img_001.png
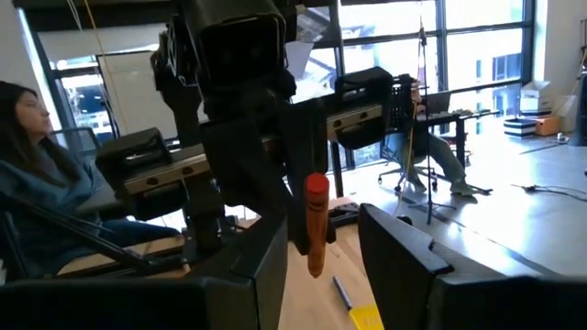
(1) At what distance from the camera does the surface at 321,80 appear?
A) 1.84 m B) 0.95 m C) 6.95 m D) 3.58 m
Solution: D
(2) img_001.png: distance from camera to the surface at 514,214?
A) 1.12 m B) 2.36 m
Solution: B
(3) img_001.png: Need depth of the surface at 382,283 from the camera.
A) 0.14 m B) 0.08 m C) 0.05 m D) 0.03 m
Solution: B
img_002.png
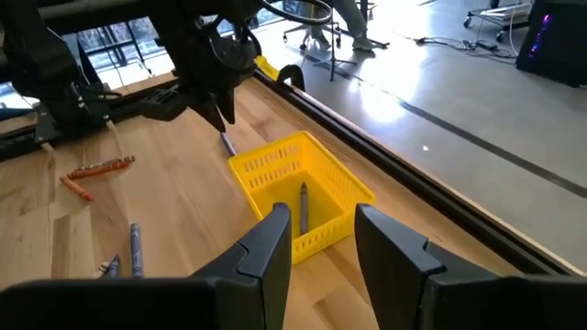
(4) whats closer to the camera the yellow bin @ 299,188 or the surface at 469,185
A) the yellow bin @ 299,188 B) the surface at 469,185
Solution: A
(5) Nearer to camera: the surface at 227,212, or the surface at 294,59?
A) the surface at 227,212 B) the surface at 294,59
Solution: A
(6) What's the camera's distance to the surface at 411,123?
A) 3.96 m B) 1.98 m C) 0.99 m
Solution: B
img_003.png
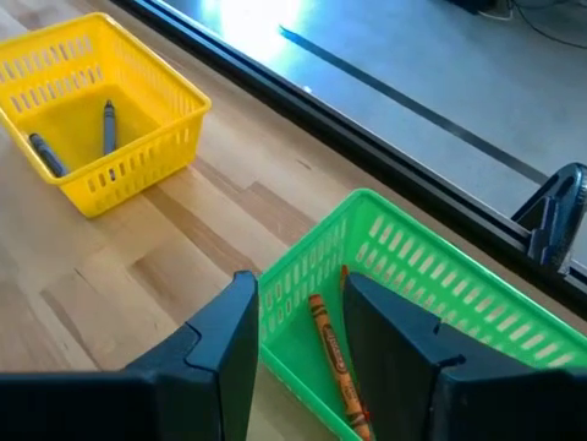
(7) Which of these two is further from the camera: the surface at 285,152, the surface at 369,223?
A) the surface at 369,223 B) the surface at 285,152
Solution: B
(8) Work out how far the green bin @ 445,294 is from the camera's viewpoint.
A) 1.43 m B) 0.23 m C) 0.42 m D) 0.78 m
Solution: B
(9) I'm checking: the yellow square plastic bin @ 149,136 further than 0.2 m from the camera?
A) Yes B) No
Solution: A
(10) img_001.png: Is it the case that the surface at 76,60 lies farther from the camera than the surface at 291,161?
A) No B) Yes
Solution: B
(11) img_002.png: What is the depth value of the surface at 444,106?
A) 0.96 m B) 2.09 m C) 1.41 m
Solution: B
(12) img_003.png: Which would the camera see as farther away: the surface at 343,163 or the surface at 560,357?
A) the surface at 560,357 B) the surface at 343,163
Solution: B
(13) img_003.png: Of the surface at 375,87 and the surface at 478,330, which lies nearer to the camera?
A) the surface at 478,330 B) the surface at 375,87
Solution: A
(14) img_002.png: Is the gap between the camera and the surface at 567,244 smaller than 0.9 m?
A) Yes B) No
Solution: B
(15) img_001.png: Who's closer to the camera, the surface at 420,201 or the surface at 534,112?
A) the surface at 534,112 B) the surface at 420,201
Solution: B
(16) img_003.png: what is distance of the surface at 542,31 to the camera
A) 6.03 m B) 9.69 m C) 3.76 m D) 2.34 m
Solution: D
